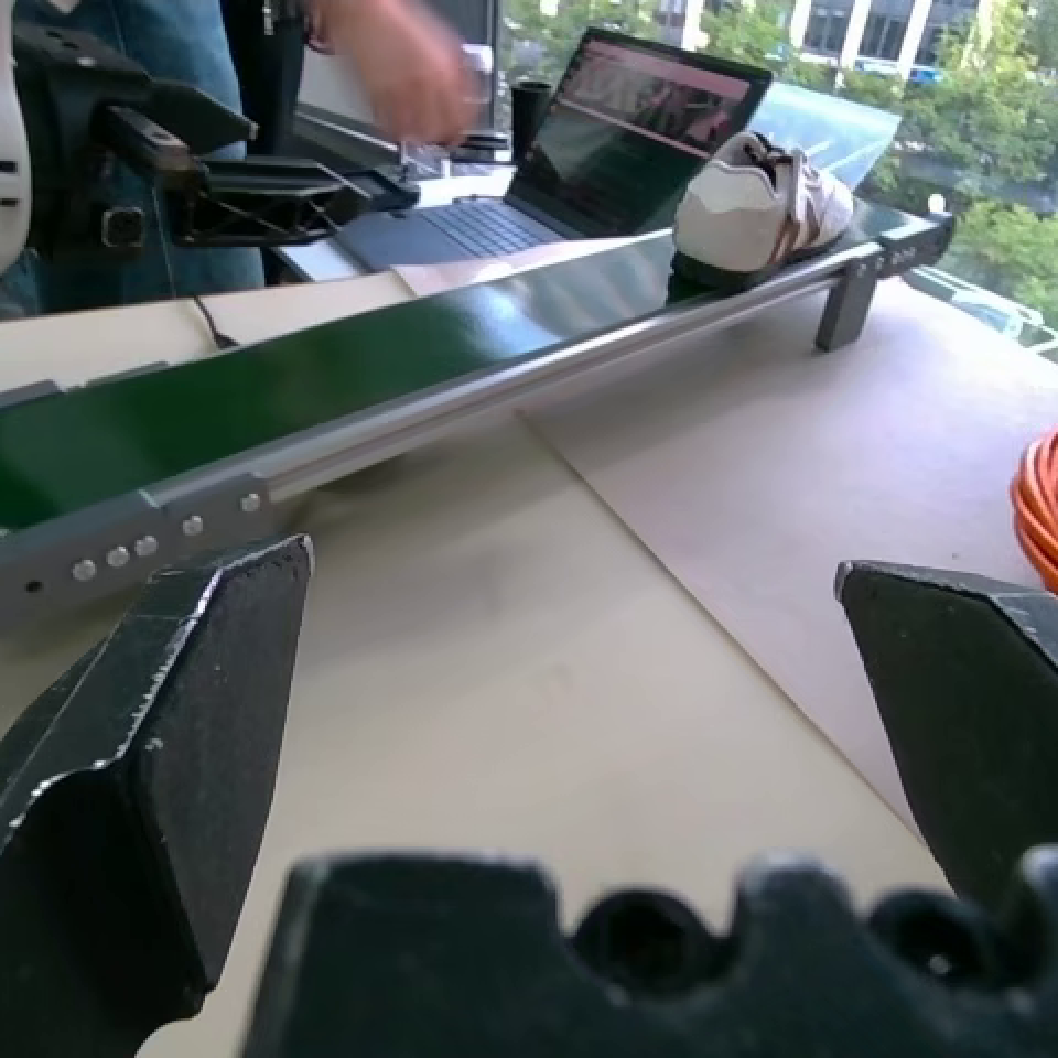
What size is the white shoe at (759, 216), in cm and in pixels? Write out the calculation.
Physical size ~ 7.7 cm
Opposite edges: (706, 284), (806, 157)
Size in the image = sqrt((806 - 706)**2 + (284 - 157)**2) = 162 px
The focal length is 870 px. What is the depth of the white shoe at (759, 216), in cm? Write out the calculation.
Distance from the camera = focal length * physical size / size in the image = 870 * 7.7 / 162 = 41.4 cm
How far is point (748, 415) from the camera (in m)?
0.45
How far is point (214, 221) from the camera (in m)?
0.28
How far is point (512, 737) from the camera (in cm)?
28.4
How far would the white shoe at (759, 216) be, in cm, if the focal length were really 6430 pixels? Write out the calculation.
Distance from the camera = focal length * physical size / size in the image = 6430 * 7.7 / 162 = 305.6 cm
